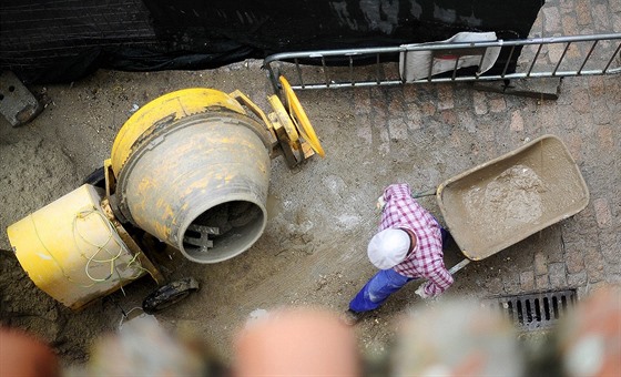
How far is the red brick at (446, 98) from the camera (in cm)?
744.9
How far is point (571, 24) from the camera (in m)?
7.604
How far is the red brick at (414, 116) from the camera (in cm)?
742.2
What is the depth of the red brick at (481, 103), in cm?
742.2
